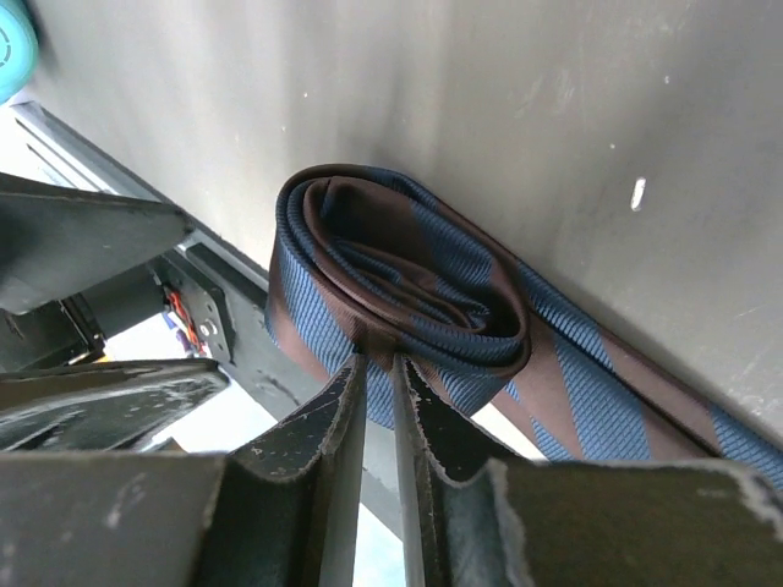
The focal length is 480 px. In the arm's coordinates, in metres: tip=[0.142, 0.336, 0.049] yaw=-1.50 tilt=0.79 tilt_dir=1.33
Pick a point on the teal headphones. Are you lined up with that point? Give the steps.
Teal headphones: pixel (22, 64)
Where the gripper would land if lowered straight down: (455, 306)
Gap right in the image ≈ -0.350 m
Gap up in the image ≈ 0.032 m
Image right, in the arm's axes = (cos(yaw), sin(yaw)) = (cos(-1.50), sin(-1.50)) = (0.071, -0.997)
Image up, in the arm's axes = (-sin(yaw), cos(yaw)) = (0.997, 0.071)
Move = gap right * image right + gap up * image up = -0.350 * (0.071, -0.997) + 0.032 * (0.997, 0.071) = (0.007, 0.351) m
Goal = tip + move = (0.142, 0.336) + (0.007, 0.351) = (0.149, 0.687) m
Distance to move = sqrt(0.007^2 + 0.351^2) = 0.351 m
Lined up (within 0.02 m)? 0.351 >= 0.02, so no
